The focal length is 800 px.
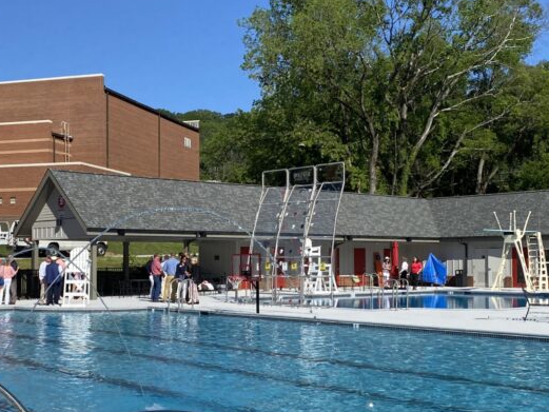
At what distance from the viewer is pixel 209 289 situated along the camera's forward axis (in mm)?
35471

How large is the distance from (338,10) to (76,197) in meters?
26.2

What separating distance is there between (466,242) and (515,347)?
27717mm

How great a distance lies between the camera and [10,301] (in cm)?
2750

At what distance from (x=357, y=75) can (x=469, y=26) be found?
7.73 m

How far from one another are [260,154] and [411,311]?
3600 centimetres

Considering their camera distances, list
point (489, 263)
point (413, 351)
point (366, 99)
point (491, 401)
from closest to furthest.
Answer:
point (491, 401) < point (413, 351) < point (489, 263) < point (366, 99)

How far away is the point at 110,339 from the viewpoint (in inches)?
727

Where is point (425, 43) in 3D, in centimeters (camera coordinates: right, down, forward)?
(978, -1057, 5411)

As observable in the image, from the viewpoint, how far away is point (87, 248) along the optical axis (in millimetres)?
28753

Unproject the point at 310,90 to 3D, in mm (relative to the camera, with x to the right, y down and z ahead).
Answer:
(2373, -7825, 55148)

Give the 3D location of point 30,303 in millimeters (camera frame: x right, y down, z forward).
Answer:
(-8629, 3451, 27457)

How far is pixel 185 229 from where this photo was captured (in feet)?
110

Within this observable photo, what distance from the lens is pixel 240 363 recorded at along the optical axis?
49.7ft

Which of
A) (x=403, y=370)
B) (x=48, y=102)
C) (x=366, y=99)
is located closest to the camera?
(x=403, y=370)

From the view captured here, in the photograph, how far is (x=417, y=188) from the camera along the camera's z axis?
5756 centimetres

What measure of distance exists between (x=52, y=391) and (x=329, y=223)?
1858 centimetres

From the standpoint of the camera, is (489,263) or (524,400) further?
(489,263)

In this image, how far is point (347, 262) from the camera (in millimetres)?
42109

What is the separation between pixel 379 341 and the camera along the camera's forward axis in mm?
18378

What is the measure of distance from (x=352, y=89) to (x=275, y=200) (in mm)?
25323

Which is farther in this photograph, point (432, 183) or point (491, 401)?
point (432, 183)

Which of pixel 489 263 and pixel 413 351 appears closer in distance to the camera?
pixel 413 351
